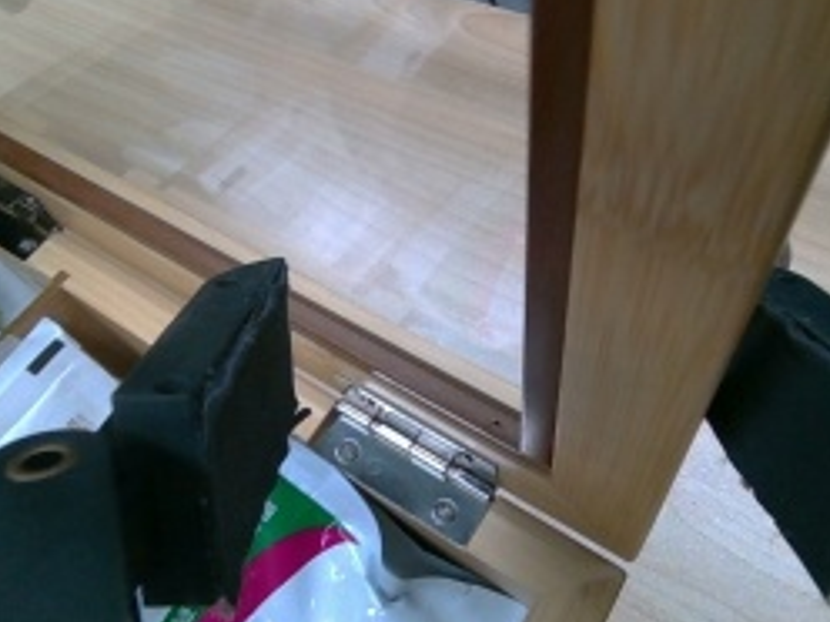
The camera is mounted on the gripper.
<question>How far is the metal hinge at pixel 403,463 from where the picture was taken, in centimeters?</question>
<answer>Approximately 14.5 cm.</answer>
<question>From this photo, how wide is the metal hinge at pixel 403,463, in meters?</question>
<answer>Approximately 0.016 m.</answer>
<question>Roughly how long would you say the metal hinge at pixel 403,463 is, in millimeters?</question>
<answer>My estimate is 37 mm.</answer>
